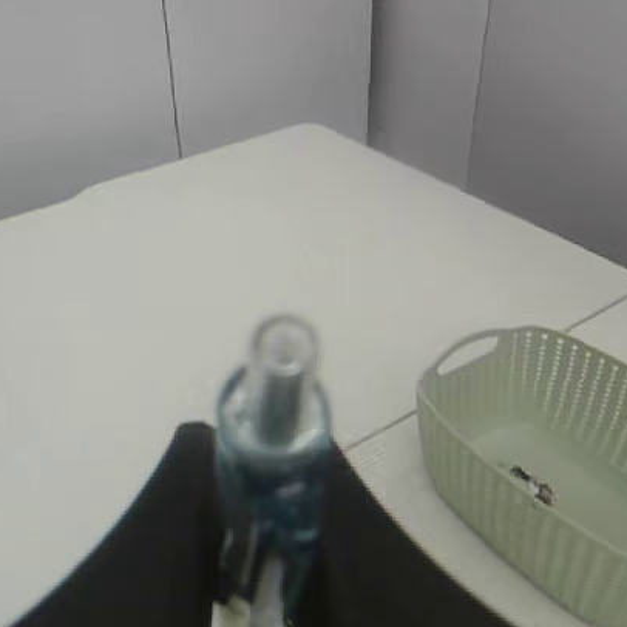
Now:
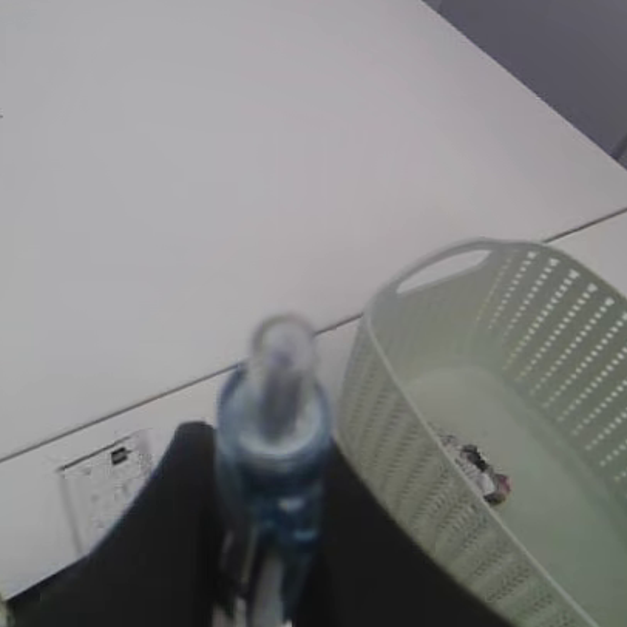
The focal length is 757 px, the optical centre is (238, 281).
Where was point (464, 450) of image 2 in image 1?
[512, 470]
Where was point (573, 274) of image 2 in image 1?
[560, 341]
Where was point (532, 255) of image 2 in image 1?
[529, 335]
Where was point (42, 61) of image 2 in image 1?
[181, 284]
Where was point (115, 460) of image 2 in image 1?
hidden
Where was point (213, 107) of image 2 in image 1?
[301, 288]
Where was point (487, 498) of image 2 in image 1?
[537, 497]
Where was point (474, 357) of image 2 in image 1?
[519, 416]
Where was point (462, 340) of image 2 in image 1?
[505, 405]
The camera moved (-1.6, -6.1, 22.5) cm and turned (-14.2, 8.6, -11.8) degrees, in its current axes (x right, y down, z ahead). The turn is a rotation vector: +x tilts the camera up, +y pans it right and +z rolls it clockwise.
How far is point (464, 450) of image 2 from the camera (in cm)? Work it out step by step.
In image 1: (512, 470)
Lens distortion: small
Corrected for the turn = (512, 470) rotated by (14.2, -8.6, 11.8) degrees = (360, 313)
Disparity in y = 313 - 450 = -137 px
Pixels from centre = 313 - 281 = 32 px
Depth = (focal length * move down - pixels from centre * move ahead) / disparity = (757 * (-6.1) - 32 * 22.5) / (-137) = (-4617.7 - 720) / (-137) = -5337.7 / (-137) = 39.0 cm
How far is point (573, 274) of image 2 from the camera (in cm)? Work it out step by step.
In image 1: (560, 341)
Lens distortion: small
Corrected for the turn = (560, 341) rotated by (14.2, -8.6, 11.8) degrees = (435, 205)
Disparity in x = 435 - 573 = -138 px
Pixels from centre = 435 - 238 = 197 px
Depth = (focal length * move right - pixels from centre * move ahead) / disparity = (757 * (-1.6) - 197 * 22.5) / (-138) = (-1211.2 - 4432.5) / (-138) = -5643.7 / (-138) = 40.9 cm
